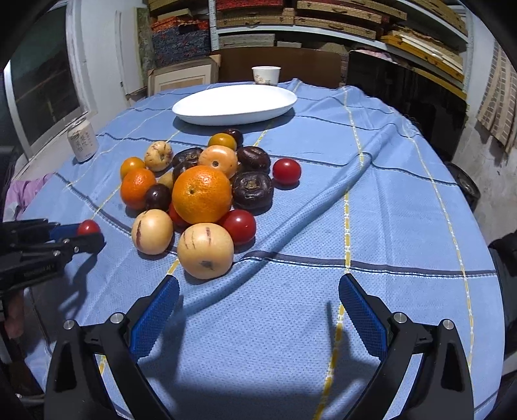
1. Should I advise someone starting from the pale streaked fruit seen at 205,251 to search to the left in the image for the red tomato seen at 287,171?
no
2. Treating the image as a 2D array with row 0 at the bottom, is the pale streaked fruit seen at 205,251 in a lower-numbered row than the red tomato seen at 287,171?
yes
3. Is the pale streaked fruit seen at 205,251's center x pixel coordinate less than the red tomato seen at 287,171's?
yes
